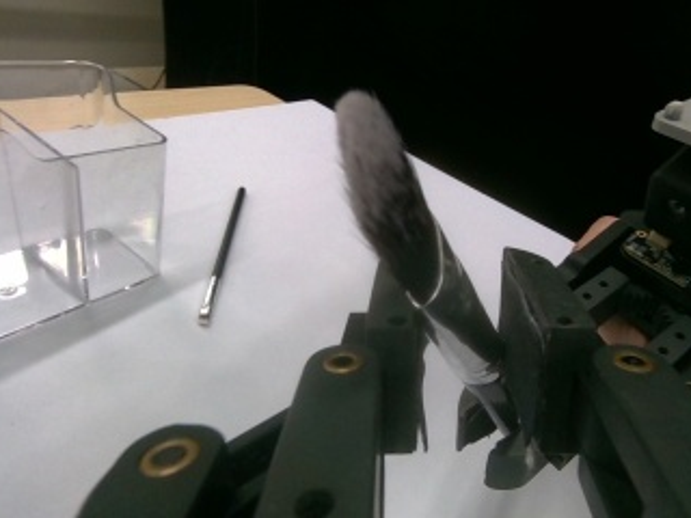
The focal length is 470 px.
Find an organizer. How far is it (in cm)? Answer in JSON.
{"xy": [61, 158], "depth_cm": 18.5}
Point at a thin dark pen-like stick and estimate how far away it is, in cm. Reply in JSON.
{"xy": [206, 314], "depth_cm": 25.3}
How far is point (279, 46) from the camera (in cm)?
109.1
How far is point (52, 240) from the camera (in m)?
0.200
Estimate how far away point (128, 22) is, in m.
1.394
